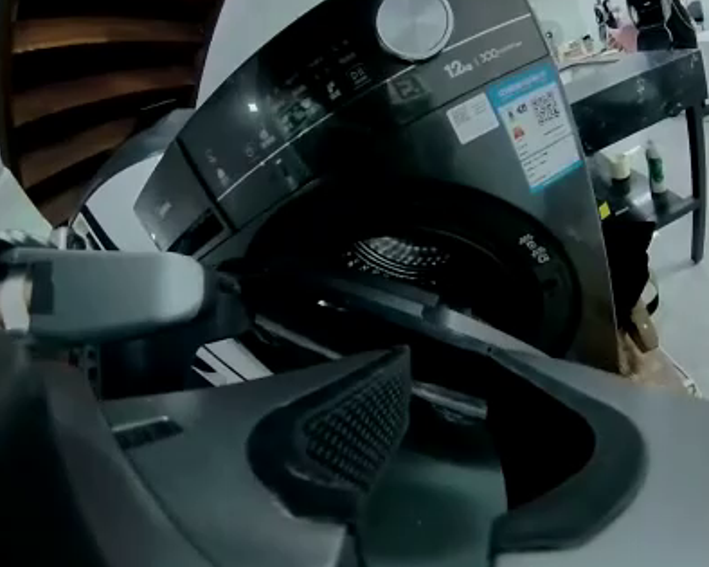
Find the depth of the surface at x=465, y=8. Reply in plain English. The range from the camera to the surface at x=465, y=8 is 13.5 cm.
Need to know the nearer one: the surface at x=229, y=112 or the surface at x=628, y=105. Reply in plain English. For the surface at x=229, y=112 versus the surface at x=628, y=105, closer to the camera is the surface at x=229, y=112.
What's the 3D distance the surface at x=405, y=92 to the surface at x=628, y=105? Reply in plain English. The actual distance between the surface at x=405, y=92 and the surface at x=628, y=105 is close to 65.7 cm.
